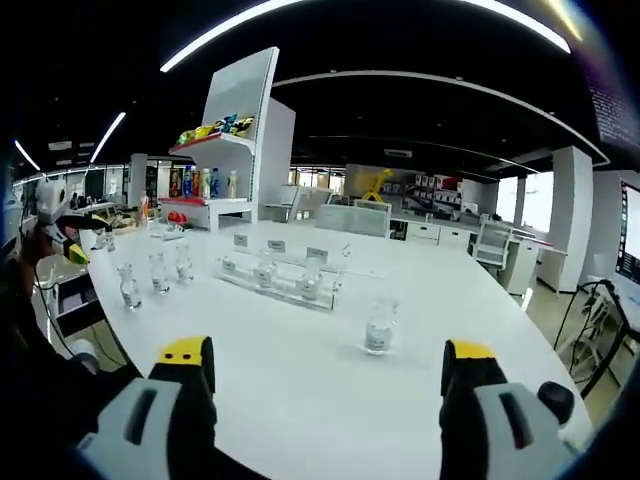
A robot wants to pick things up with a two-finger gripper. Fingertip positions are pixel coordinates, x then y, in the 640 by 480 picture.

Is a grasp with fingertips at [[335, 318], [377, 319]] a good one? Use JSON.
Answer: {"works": false, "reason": "finger_hits_object"}

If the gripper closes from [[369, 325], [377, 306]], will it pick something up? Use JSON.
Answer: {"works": true}

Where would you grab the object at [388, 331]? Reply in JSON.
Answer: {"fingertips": [[363, 322], [399, 312]]}

